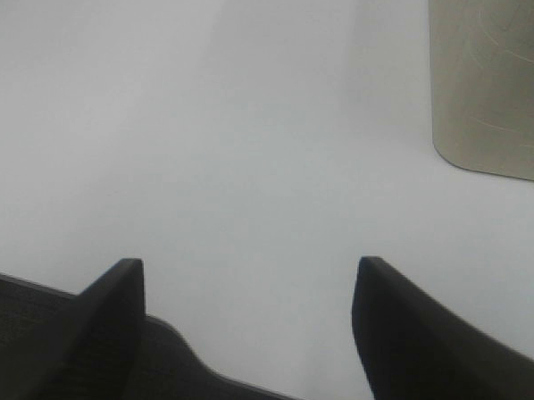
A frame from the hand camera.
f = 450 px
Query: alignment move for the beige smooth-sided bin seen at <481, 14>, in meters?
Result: That's 0.153 m to the right and 0.064 m up.
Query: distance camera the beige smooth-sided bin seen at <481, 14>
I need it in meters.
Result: Approximately 0.288 m.
